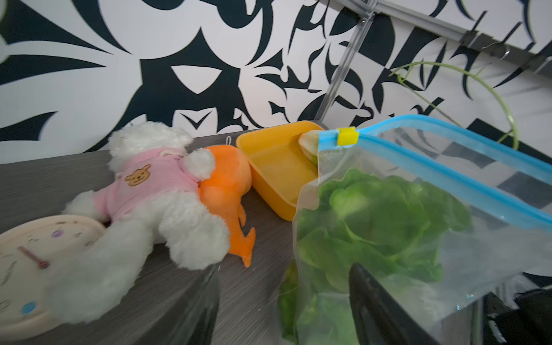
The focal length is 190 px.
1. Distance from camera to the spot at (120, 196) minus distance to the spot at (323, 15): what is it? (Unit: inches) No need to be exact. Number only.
-13
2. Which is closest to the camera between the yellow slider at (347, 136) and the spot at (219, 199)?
yellow slider at (347, 136)
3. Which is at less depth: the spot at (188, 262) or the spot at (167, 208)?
spot at (188, 262)
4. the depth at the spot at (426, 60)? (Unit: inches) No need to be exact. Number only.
25
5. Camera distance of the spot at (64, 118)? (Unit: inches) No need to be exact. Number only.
13
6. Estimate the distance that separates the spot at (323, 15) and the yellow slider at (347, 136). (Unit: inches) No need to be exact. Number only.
24
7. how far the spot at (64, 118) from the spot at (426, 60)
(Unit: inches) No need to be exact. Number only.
37
